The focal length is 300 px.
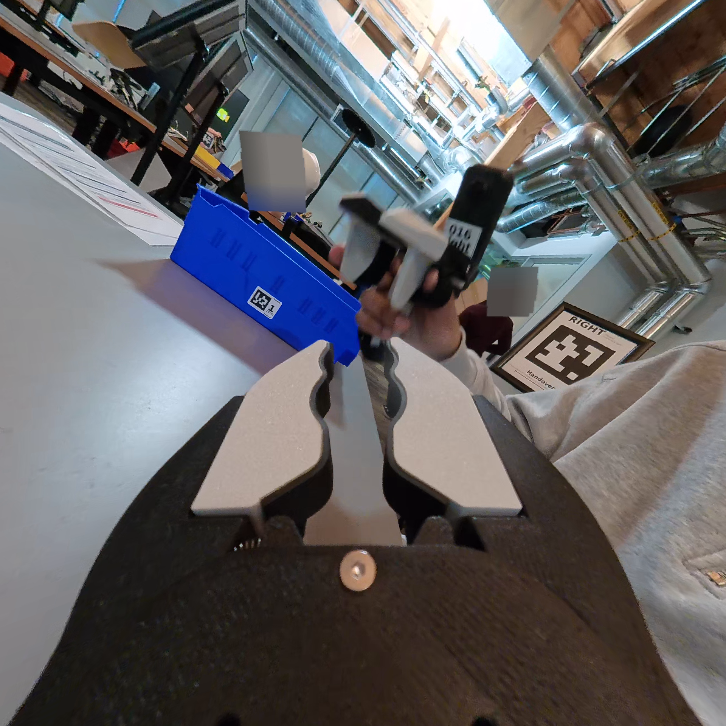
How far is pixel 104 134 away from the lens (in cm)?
240.1

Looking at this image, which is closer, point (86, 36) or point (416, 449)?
point (416, 449)

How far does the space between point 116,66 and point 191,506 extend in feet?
9.79

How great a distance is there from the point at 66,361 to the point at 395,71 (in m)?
5.13

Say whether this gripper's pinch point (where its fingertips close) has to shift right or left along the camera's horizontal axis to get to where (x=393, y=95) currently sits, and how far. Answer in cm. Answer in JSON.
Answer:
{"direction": "right", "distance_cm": 37.7}

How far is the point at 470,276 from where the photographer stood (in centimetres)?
28.4

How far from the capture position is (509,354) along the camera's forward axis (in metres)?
0.91

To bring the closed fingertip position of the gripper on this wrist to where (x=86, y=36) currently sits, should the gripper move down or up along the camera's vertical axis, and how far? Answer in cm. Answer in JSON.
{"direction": "up", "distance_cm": 178.1}

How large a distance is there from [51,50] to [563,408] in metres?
2.78

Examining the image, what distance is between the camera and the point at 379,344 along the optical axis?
29.4 cm

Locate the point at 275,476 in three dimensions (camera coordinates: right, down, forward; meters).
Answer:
(-0.020, 0.026, 0.069)

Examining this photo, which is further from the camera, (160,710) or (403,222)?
(403,222)

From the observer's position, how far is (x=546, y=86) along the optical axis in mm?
2102

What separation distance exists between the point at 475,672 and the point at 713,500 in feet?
0.97

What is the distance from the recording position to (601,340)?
826 mm

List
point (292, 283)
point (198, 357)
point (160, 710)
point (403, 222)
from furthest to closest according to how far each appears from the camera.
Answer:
point (292, 283) → point (198, 357) → point (403, 222) → point (160, 710)

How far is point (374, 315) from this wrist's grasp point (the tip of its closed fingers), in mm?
138

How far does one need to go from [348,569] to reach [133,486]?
0.15m

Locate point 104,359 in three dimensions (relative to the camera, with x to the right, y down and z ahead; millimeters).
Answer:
(-168, -3, 198)

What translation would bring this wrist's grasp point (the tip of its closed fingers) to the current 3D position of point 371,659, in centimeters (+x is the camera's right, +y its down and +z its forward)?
(0.3, 4.9, -10.3)

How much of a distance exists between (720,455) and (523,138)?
3.26 m

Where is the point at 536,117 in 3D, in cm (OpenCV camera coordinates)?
(143.9, -203.1, 252.2)

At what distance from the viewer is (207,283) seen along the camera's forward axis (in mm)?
419

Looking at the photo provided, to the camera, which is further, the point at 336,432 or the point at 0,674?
the point at 336,432

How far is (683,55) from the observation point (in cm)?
210.7

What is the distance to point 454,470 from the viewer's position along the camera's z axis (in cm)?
7.0

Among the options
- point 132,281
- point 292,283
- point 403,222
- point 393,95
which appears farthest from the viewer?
point 393,95
